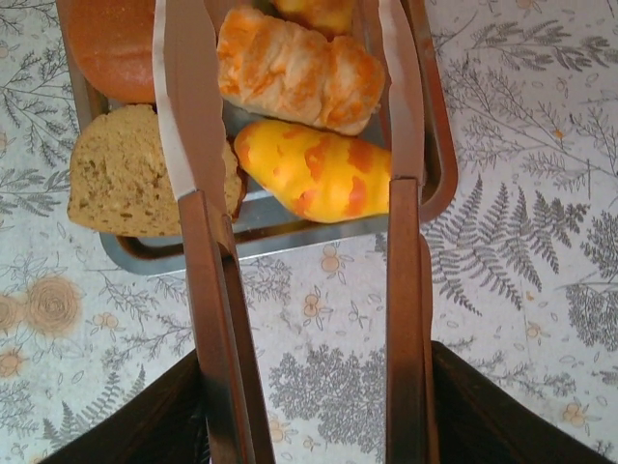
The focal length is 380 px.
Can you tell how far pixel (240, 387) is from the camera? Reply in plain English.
Pixel (240, 387) is at a depth of 8.3 centimeters.
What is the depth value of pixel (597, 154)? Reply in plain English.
The camera is separated from pixel (597, 154) by 26.9 centimeters.
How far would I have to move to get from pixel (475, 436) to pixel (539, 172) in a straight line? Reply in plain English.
The distance from pixel (475, 436) to pixel (539, 172) is 26.0 centimeters.
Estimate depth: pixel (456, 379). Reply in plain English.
Pixel (456, 379) sits 7.2 centimeters from the camera.
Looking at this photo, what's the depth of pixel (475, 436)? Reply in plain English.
Pixel (475, 436) sits 6.4 centimeters from the camera.
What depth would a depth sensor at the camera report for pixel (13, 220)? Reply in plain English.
From the viewpoint of this photo, pixel (13, 220) is 28.2 centimeters away.
